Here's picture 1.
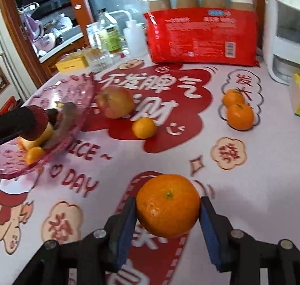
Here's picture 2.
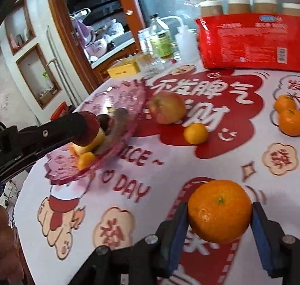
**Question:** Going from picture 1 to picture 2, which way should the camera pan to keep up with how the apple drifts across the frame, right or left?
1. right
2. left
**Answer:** 1

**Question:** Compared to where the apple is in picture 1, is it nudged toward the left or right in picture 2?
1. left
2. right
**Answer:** 2

